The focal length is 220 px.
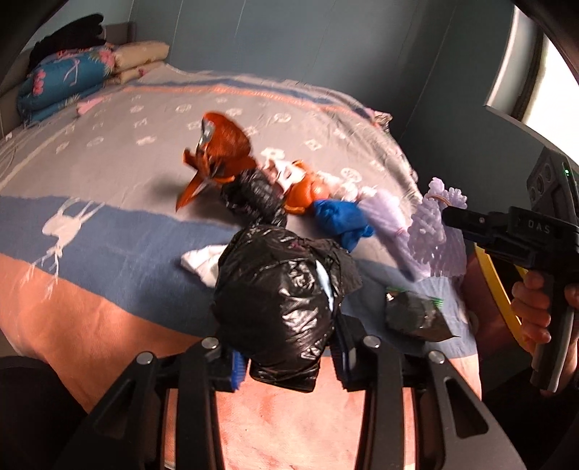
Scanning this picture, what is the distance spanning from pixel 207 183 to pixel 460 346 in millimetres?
385

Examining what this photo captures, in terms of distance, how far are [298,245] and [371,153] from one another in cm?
52.6

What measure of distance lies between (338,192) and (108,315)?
0.337 meters

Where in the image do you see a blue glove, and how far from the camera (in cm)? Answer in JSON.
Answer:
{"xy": [340, 217], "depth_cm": 25.5}

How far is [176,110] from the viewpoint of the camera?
1.532ft

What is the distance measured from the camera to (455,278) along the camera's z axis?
288 millimetres

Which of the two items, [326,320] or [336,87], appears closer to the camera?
[326,320]

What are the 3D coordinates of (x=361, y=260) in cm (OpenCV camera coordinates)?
(8.9, 1.7, 26.5)

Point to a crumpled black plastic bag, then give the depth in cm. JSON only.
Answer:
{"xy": [279, 289], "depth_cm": 7.3}

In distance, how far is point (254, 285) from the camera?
2.92 inches

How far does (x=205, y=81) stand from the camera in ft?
2.145

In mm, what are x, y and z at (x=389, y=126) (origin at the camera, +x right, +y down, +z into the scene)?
(780, -934, 1429)

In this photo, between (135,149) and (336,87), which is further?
(336,87)

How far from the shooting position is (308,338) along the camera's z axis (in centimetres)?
7.5

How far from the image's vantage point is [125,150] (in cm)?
32.7

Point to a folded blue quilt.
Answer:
(62,83)

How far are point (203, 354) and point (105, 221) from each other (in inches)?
9.86

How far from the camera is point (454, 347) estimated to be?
202 mm

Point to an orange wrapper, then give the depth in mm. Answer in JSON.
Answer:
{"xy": [221, 152], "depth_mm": 203}

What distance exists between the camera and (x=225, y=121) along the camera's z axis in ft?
0.610

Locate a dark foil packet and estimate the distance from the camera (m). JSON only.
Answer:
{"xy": [416, 318], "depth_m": 0.182}

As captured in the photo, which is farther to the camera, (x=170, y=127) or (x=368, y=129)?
(x=368, y=129)
